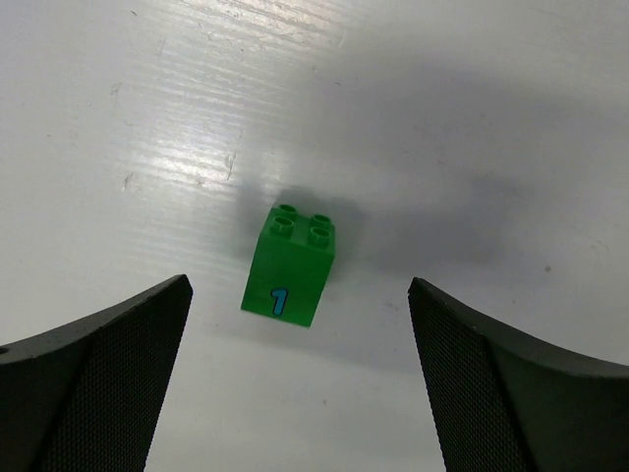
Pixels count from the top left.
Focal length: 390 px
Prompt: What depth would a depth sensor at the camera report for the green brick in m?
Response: About 0.15 meters

